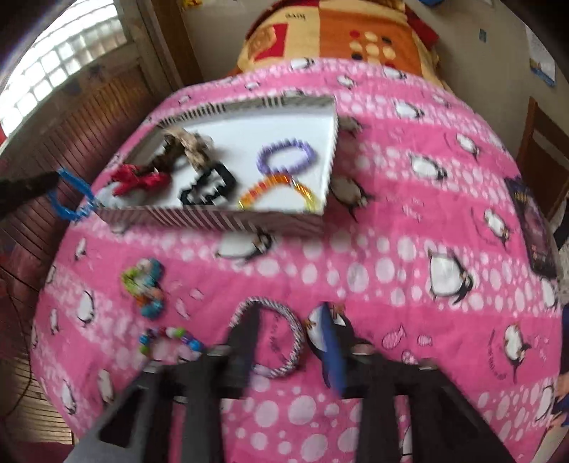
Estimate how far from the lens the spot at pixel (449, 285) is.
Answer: 150 millimetres
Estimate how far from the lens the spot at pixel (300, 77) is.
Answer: 329 millimetres
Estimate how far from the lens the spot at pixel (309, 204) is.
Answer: 200 millimetres
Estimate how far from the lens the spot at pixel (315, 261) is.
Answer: 179 millimetres
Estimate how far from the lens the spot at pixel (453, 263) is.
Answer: 158 millimetres
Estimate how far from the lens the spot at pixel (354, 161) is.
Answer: 231 millimetres
